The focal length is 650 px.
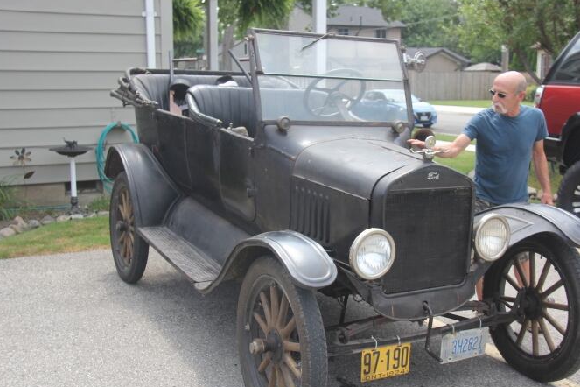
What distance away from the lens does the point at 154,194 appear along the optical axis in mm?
5208

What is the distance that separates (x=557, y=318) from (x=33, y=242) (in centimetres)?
490

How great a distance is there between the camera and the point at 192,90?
16.2ft

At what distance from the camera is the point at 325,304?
4.78 meters

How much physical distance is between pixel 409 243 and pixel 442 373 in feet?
3.33

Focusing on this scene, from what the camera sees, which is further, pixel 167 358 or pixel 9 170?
pixel 9 170

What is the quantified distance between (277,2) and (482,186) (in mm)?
9804

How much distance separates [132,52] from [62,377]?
5307 millimetres

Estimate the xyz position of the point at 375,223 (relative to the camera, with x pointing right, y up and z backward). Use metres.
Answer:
(0.42, -0.15, -3.13)

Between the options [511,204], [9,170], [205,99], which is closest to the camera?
[511,204]

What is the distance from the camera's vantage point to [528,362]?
3670 mm

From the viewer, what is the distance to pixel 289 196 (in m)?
3.71

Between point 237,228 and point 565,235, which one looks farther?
point 237,228

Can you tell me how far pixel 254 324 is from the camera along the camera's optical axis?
133 inches

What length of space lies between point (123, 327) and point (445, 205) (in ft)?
7.93

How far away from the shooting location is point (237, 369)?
12.6 ft

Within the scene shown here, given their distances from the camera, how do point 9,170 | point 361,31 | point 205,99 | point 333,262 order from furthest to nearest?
1. point 361,31
2. point 9,170
3. point 205,99
4. point 333,262

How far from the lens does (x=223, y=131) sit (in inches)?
172

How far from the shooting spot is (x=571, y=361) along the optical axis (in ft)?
11.2

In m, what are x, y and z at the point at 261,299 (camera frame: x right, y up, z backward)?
(-0.15, -0.54, -3.31)

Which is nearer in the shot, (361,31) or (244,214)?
(244,214)

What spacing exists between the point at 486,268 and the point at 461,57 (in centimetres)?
6108

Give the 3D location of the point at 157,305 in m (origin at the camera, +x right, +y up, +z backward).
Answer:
(-1.00, -0.84, -4.91)
